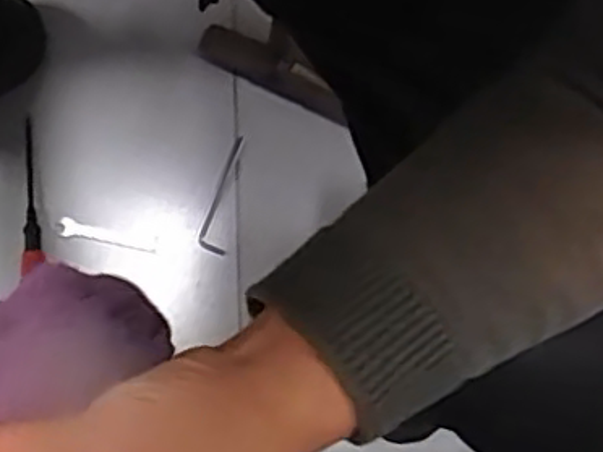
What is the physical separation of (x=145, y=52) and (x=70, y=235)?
201 mm

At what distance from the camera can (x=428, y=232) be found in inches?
13.56

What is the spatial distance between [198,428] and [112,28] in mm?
687

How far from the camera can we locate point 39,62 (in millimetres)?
892

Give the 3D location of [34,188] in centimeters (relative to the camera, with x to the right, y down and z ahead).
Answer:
(-26.7, -3.7, 89.1)

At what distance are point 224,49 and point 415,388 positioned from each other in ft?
2.071

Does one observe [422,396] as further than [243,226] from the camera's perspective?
No

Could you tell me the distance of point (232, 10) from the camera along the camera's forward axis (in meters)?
0.911

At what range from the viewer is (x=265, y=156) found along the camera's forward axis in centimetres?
91.2

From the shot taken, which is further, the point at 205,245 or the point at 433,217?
the point at 205,245

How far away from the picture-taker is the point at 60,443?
0.933 feet

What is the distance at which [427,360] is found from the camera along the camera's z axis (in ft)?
1.100

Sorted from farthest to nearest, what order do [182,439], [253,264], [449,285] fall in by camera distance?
[253,264]
[449,285]
[182,439]

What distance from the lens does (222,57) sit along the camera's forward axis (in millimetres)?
918

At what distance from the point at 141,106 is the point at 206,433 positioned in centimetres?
66.4

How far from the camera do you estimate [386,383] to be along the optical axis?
1.075 ft

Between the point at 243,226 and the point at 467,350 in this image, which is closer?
the point at 467,350

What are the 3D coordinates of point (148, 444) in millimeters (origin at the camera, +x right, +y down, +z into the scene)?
(-49, 69, 286)

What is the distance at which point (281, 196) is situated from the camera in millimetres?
902

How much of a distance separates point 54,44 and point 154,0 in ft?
0.363

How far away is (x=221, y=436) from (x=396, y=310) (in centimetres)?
7.8

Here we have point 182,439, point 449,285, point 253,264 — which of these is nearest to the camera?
point 182,439

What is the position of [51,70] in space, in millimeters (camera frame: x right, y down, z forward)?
(-253, -157, 896)
